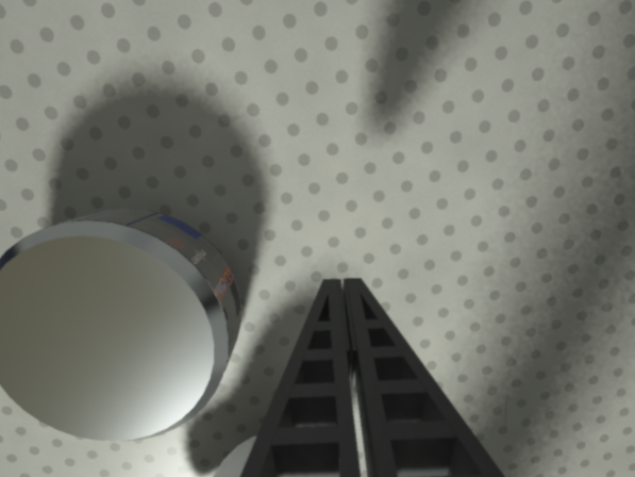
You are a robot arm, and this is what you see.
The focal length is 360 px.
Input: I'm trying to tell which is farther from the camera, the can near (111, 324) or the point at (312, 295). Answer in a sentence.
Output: I'd go with the point at (312, 295).
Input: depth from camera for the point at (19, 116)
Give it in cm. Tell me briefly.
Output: About 13.7 cm.
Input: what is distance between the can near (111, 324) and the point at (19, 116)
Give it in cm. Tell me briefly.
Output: Around 8.8 cm, point to point.
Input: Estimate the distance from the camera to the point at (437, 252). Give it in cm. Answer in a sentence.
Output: It's roughly 15.3 cm from the lens.
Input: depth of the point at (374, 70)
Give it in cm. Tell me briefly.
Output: 13.6 cm from the camera.
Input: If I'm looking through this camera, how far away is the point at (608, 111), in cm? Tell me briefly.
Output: Roughly 14.2 cm from the viewpoint.
